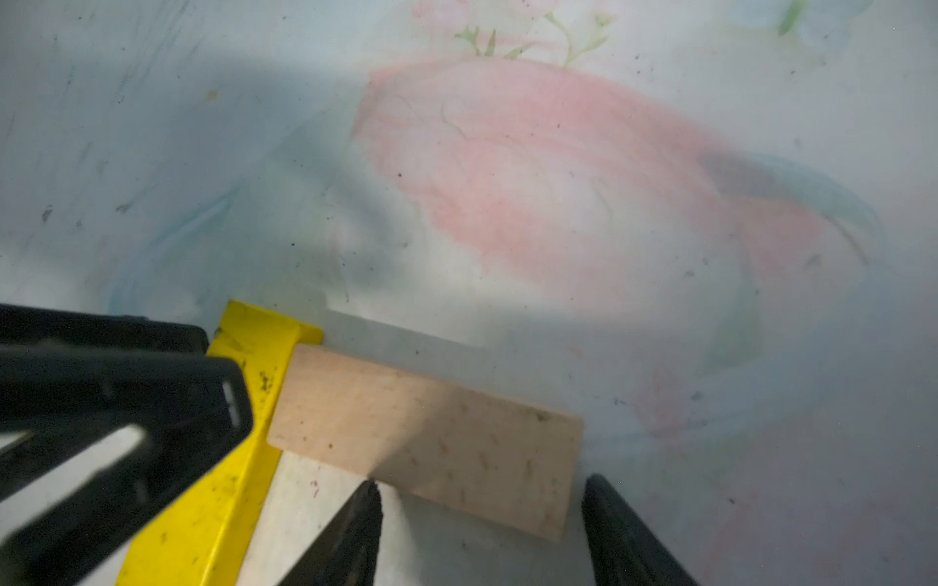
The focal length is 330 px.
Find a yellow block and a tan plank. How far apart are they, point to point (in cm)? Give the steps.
Yellow block: pixel (187, 550), depth ≈ 9.8 cm
Tan plank: pixel (474, 450), depth ≈ 9.1 cm
Gap across the image ≈ 9.1 cm
Depth gap = 9.8 − 9.1 = 0.7 cm
Total distance = √(gap across the image² + depth gap²) = √(9.1² + 0.7²) = 9.1 cm
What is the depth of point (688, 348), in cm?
10.2
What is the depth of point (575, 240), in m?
0.114
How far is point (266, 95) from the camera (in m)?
0.145
